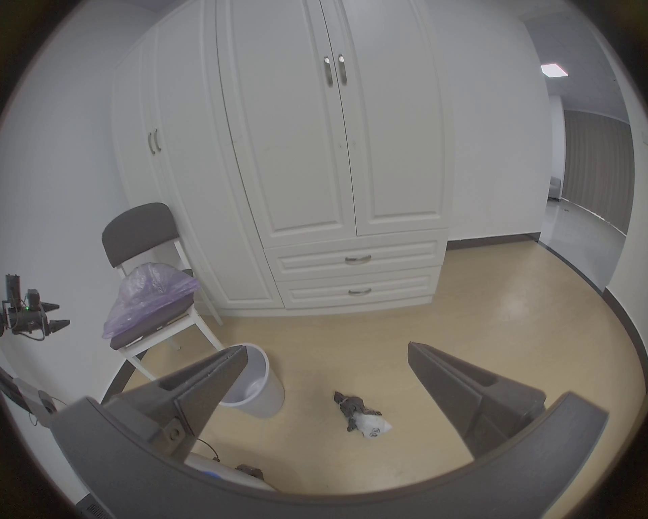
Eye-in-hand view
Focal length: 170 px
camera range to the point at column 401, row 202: 60.1cm.
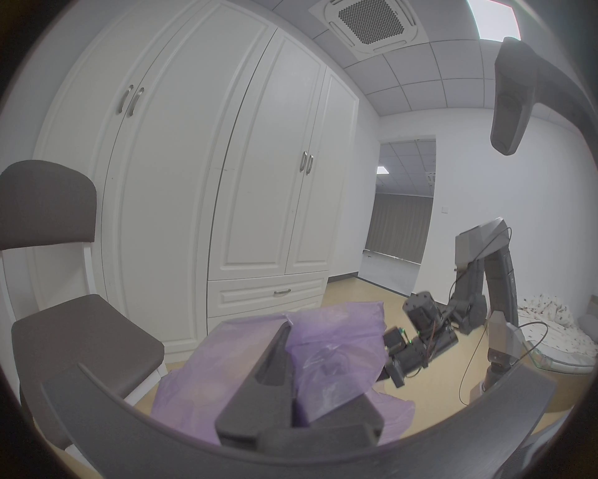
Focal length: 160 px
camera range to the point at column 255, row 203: 66.6cm.
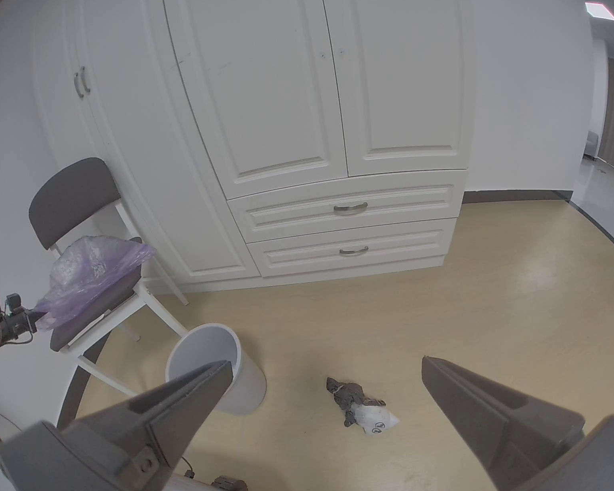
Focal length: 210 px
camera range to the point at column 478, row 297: 63.7cm.
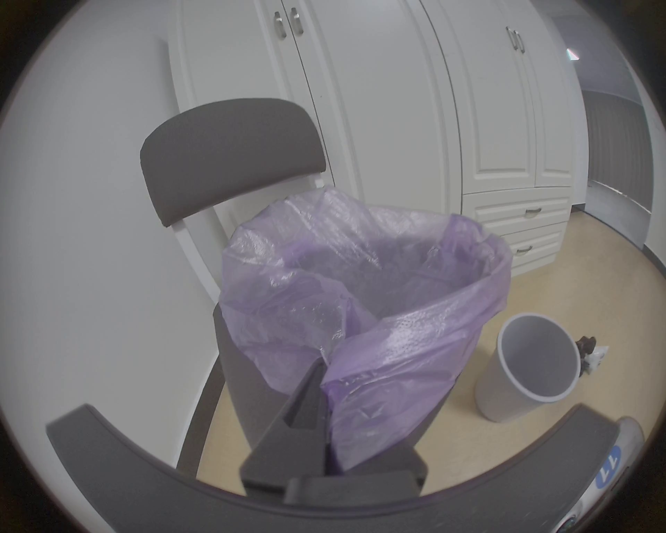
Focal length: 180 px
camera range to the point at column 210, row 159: 25.4cm.
